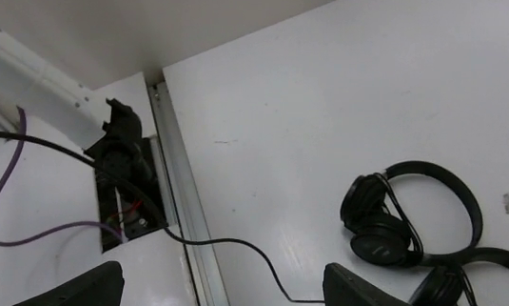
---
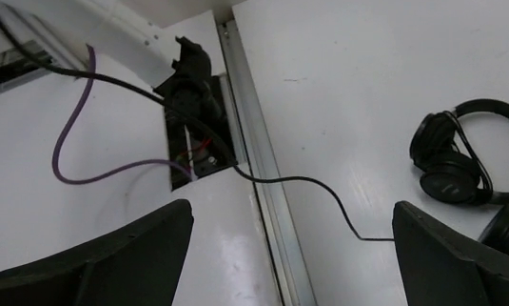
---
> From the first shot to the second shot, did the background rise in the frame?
Yes
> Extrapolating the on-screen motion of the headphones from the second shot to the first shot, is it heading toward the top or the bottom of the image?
The bottom
